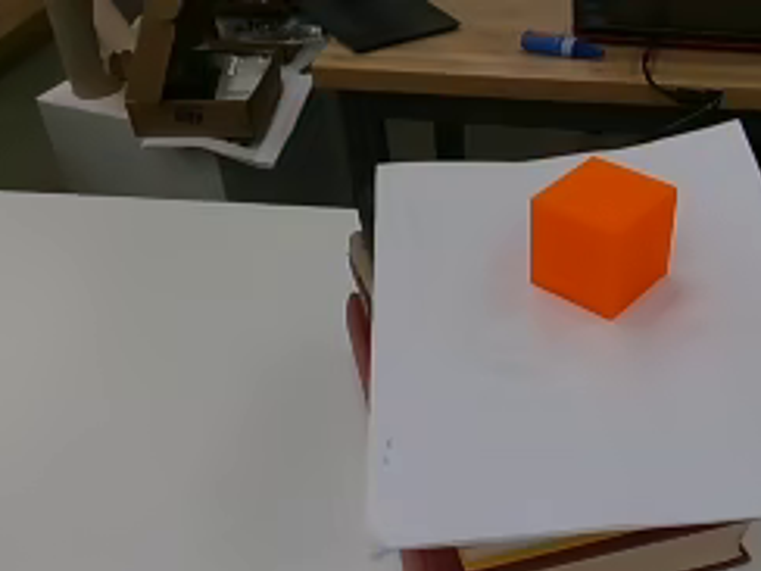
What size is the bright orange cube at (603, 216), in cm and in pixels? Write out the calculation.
True span ≈ 7.7 cm
Edges: (603, 160), (603, 316)
Span in the image = 316 − 160 = 156 px
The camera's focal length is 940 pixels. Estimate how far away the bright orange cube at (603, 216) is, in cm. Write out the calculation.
Depth = focal length × true span / span in the image = 940 × 7.7 / 156 = 46.4 cm
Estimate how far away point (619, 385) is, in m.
0.423
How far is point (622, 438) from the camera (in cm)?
40.1
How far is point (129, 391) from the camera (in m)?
0.622
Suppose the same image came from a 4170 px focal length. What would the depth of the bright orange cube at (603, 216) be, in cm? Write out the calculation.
Depth = focal length × true span / span in the image = 4170 × 7.7 / 156 = 205.8 cm
